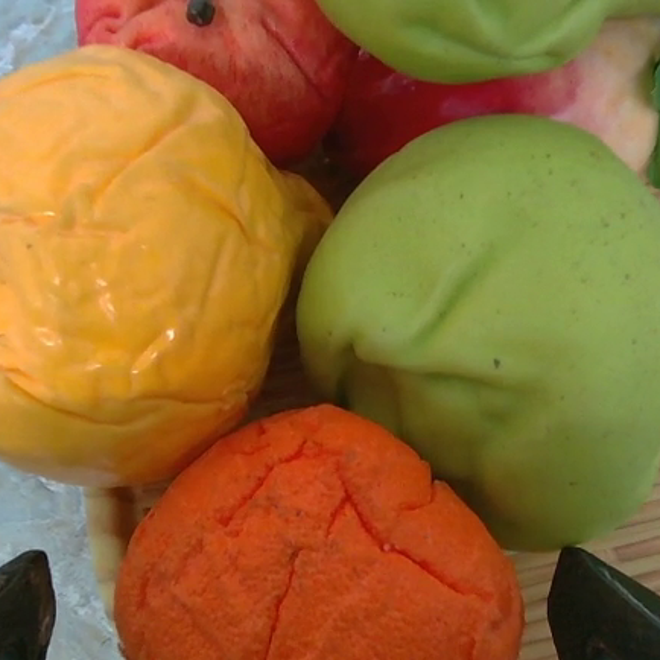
1. Knock the yellow fruit @ (88, 259) into the red apples @ (241, 52): which way does the red apples @ (241, 52) go on camera, right or left?
Options: left | right
right
2. To tow the yellow fruit @ (88, 259) over to the red apples @ (241, 52), which way should the robot drag it, left or right?
Options: left | right
right
